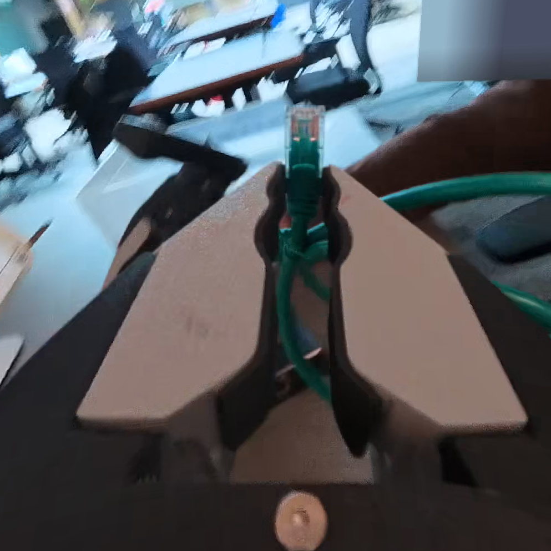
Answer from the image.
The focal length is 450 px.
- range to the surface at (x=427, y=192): 5.5 in
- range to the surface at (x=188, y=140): 14.3 in
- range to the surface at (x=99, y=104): 81.7 in
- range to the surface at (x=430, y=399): 2.7 in
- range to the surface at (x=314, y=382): 7.9 in
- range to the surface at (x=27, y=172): 161.5 in
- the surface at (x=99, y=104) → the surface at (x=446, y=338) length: 91.7 in
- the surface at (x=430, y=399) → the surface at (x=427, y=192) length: 3.5 in
